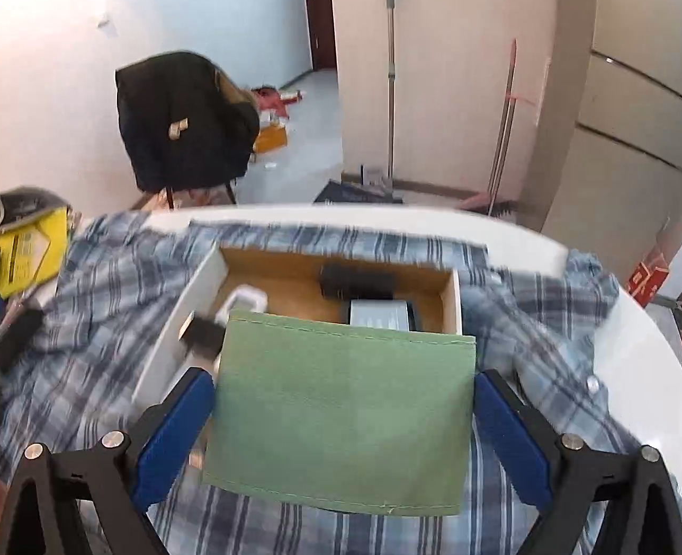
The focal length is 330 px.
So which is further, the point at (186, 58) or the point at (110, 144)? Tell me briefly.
Looks like the point at (110, 144).

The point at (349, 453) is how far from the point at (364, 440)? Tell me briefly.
Just about 0.7 cm.

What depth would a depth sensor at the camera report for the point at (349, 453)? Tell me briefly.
Roughly 9.9 cm.

